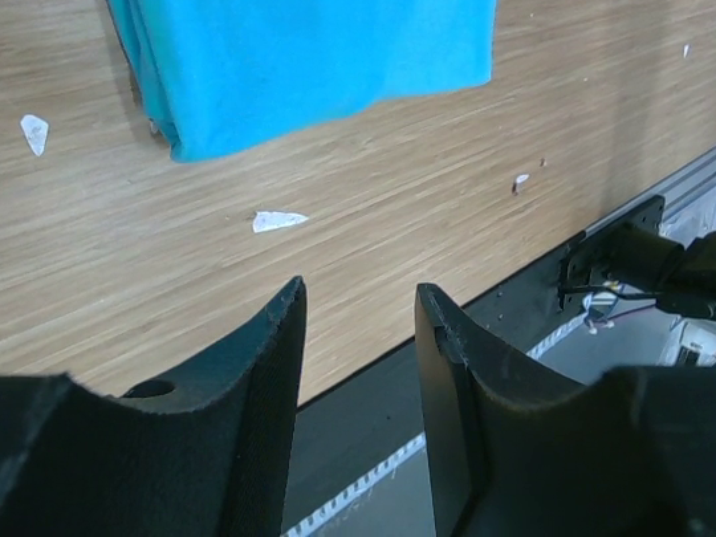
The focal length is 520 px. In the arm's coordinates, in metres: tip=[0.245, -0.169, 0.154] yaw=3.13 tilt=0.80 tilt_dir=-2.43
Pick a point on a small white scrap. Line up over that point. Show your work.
Small white scrap: at (33, 126)
Spot straight below the gripper: (185, 172)
Offset right in the picture ≈ -0.058 m
Offset up in the picture ≈ 0.029 m
Picture right, in the arm's axes = (cos(yaw), sin(yaw)) = (cos(3.13), sin(3.13)) = (-1.000, 0.012)
Picture up, in the arm's axes = (-sin(yaw), cos(yaw)) = (-0.012, -1.000)
Move = offset right × picture right + offset up × picture up = -0.058 × (-1.000, 0.012) + 0.029 × (-0.012, -1.000) = (0.058, -0.030) m
Goal = tip + move = (0.245, -0.169) + (0.058, -0.030) = (0.303, -0.199) m
Distance to move = √(0.058² + (-0.030)²) = 0.065 m
Lined up already (within 0.02 m)? 0.065 ≥ 0.02, so no
